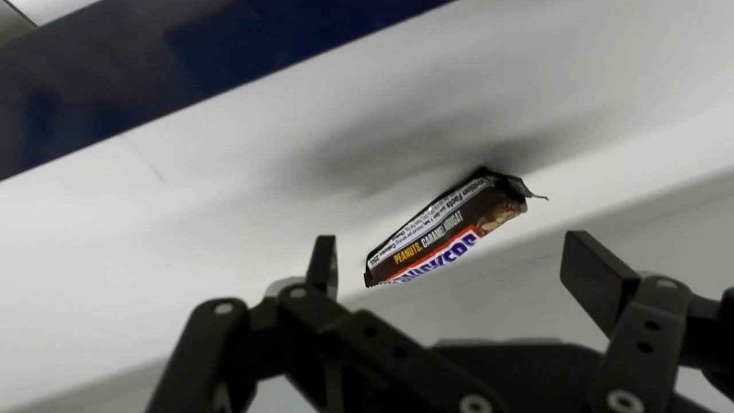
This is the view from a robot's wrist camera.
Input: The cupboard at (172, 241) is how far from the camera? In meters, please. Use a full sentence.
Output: In this image, the depth of the cupboard at (172, 241) is roughly 0.197 meters.
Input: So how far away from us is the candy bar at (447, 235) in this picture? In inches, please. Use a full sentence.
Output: The distance between the lens and the candy bar at (447, 235) is 9.1 inches.
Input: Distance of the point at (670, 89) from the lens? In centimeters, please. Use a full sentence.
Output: The point at (670, 89) appears at a camera distance of 19.4 centimeters.
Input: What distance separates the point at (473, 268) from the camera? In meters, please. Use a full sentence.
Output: The camera sees the point at (473, 268) at a depth of 0.388 meters.
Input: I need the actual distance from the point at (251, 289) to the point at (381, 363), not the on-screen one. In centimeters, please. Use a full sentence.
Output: The distance of the point at (251, 289) from the point at (381, 363) is about 21.1 centimeters.
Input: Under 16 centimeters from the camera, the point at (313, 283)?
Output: Yes.
